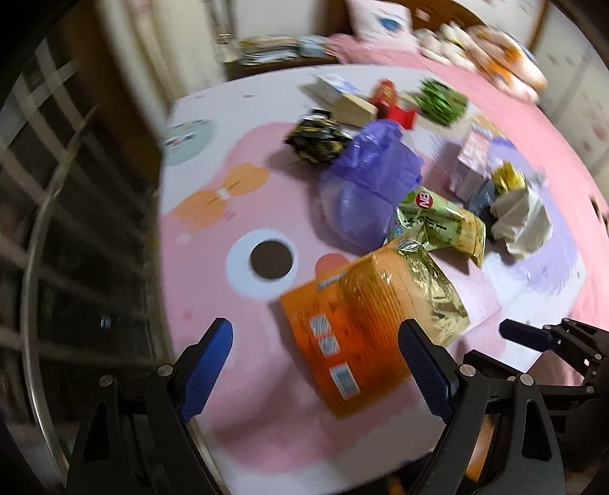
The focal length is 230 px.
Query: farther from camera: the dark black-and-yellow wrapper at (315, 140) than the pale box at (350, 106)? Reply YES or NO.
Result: NO
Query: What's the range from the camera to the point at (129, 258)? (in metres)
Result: The estimated depth of the point at (129, 258) from the camera is 0.525 metres.
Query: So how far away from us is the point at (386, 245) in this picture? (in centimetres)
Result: The depth of the point at (386, 245) is 20.2 centimetres.
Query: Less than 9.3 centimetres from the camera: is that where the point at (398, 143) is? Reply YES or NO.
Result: NO
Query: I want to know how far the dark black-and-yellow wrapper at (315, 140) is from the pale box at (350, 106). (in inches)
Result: Between the dark black-and-yellow wrapper at (315, 140) and the pale box at (350, 106), the distance is 4.6 inches.
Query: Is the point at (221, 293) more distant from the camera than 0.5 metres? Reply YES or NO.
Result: NO
